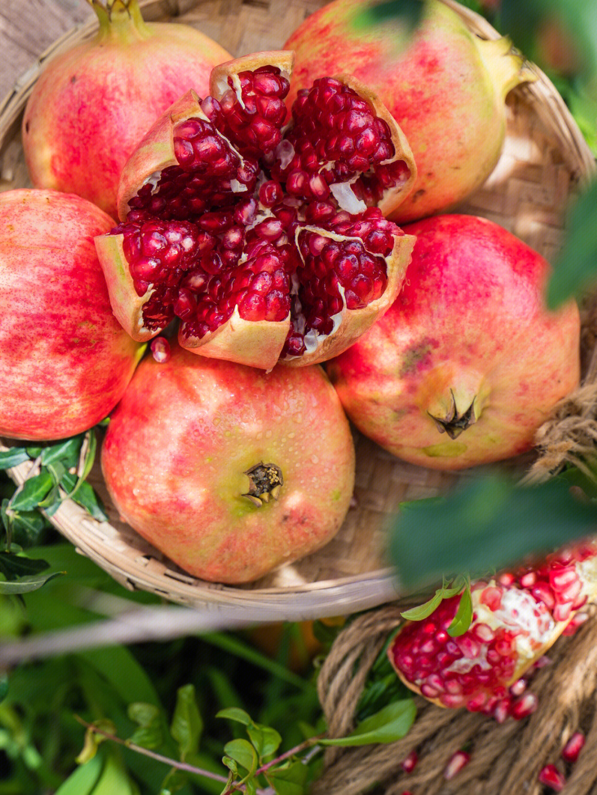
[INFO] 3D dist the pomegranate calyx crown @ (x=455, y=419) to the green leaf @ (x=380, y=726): 13 cm
